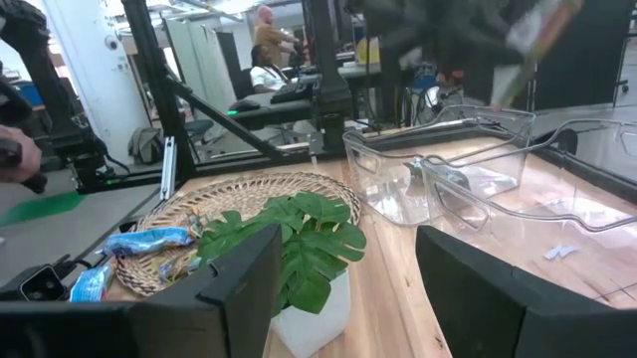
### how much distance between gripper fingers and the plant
About 124 millimetres.

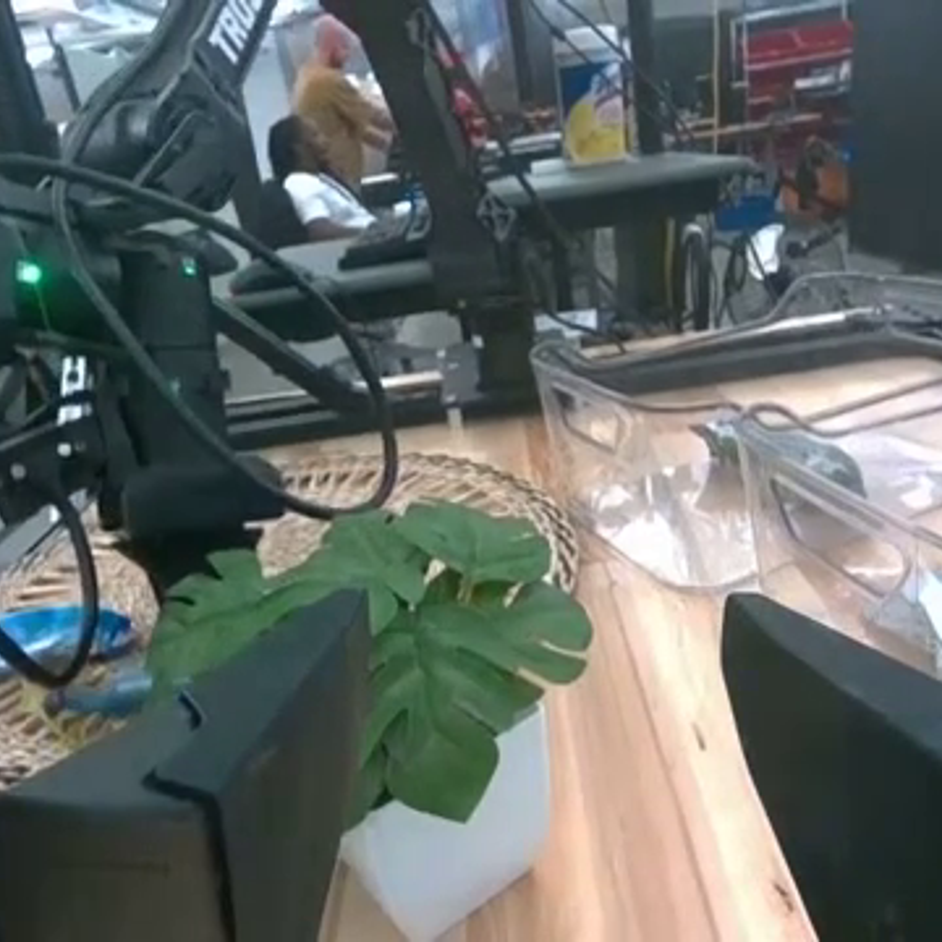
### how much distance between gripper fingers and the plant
About 125 millimetres.

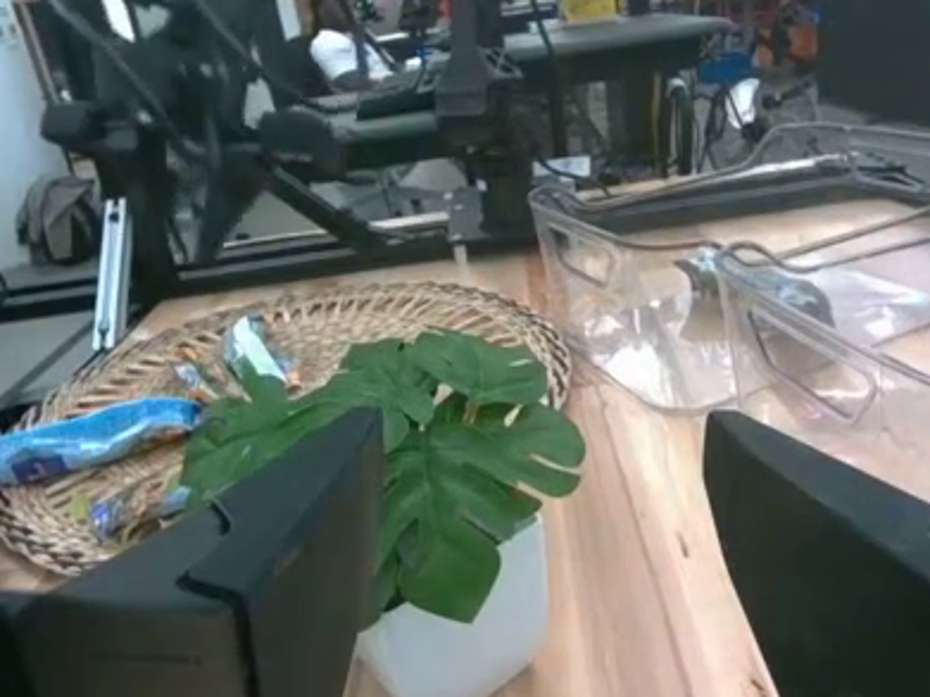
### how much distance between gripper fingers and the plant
About 126 millimetres.

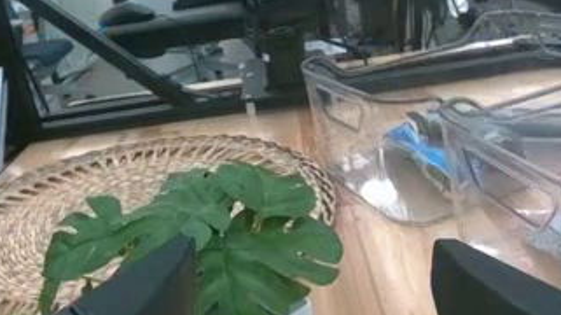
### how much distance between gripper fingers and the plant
About 122 millimetres.

